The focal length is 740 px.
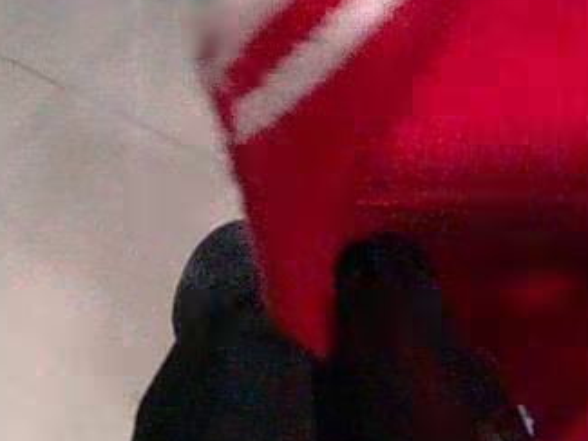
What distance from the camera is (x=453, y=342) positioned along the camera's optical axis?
0.066 meters

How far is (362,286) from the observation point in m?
0.069

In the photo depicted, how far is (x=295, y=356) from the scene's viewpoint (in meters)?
0.065

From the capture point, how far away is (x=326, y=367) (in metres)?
0.066

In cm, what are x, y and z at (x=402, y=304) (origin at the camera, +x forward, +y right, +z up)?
(6.7, 1.0, -0.8)

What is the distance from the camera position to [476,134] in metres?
0.072

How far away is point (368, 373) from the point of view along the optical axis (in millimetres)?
64

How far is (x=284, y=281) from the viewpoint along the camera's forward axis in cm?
6.6

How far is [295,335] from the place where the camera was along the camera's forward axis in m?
0.068

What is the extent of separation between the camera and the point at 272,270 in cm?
6.6

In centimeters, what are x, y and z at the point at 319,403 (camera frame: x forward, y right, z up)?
(6.6, 0.2, -1.6)
